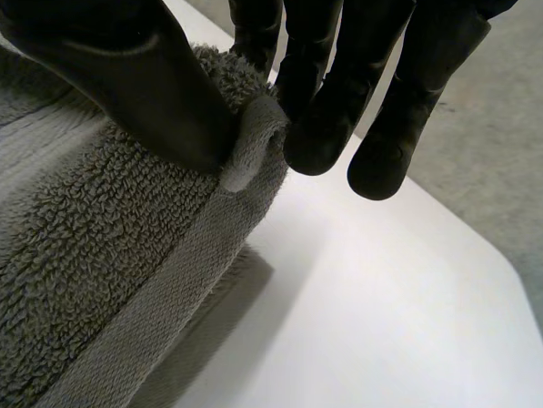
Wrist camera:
distance camera to the spot at (507, 277) (m)	0.479
depth of the spot at (350, 392) (m)	0.198
greater camera distance (the spot at (404, 283), the spot at (416, 366))	spot at (404, 283)
the spot at (382, 304)/the spot at (262, 274) closer to camera	spot at (262, 274)
the spot at (487, 368) camera distance (m)	0.293
